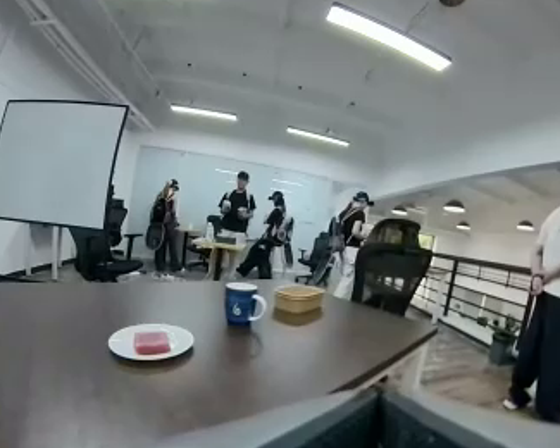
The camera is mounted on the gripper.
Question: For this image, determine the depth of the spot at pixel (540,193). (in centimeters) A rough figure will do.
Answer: About 302 cm from the camera.

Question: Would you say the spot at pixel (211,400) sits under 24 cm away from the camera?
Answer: No

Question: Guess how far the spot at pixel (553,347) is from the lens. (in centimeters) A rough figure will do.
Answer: It's roughly 81 cm from the lens.

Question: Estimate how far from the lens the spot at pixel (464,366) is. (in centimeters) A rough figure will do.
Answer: The depth is 173 cm.

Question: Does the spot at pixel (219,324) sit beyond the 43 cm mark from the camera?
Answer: Yes

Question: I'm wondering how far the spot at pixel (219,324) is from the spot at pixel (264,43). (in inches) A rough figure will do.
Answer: It's about 191 in.

